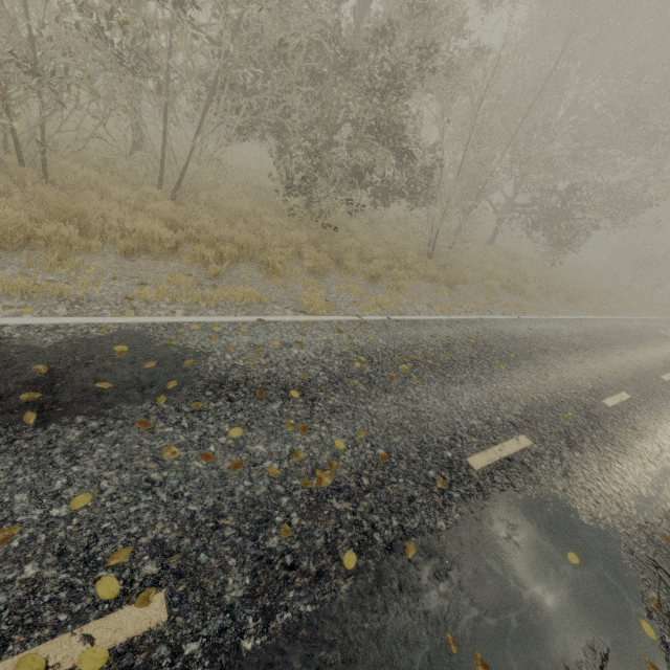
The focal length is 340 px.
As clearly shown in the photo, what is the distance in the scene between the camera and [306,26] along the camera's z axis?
10.1m

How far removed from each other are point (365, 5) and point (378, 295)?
960 cm

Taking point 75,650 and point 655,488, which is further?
point 655,488

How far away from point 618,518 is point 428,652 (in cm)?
347

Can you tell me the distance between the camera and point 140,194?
8.62 metres

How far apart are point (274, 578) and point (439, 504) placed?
6.17 feet

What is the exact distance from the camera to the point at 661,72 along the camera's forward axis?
15781mm

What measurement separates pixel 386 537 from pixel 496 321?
8.32 metres

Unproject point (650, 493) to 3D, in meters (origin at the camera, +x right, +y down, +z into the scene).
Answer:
(4.68, 2.35, 4.97)

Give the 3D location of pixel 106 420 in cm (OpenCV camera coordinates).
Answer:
(-217, 81, 318)

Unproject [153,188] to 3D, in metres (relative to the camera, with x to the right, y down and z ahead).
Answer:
(-5.12, -4.11, 9.44)

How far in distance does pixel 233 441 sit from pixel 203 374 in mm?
1102

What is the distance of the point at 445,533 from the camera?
3.30 m

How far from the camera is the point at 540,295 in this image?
16016 mm

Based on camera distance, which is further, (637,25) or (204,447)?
(637,25)

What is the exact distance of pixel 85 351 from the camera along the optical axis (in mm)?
3875

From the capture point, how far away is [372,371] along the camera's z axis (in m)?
5.37

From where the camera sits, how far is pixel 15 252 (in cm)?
540

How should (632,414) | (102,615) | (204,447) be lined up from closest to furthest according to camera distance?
(102,615) < (204,447) < (632,414)

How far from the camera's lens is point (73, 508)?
8.10 ft

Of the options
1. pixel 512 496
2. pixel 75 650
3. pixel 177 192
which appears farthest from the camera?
pixel 177 192

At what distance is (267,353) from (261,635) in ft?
10.7

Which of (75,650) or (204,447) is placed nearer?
(75,650)
